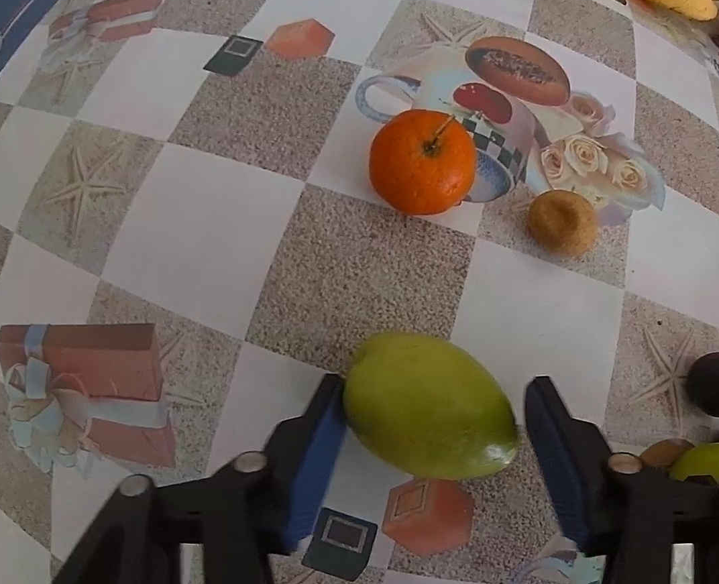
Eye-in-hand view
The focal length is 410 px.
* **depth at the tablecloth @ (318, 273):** 0.141 metres
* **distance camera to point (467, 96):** 0.158 metres
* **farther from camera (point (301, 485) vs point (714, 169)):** point (714, 169)
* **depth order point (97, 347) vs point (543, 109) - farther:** point (543, 109)
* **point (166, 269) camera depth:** 0.140 metres
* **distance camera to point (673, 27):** 0.181 metres
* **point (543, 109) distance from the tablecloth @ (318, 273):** 0.122 metres
